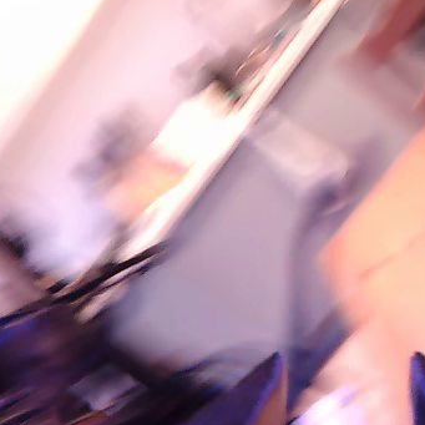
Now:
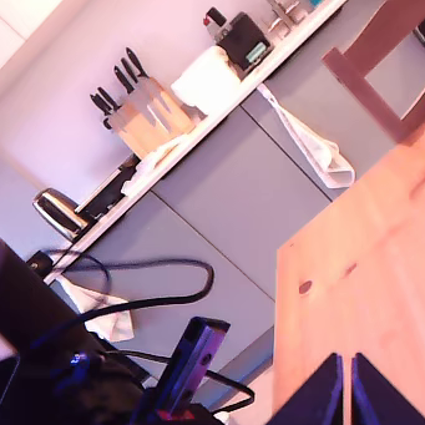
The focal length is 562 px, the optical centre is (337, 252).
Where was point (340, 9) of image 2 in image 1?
[325, 26]
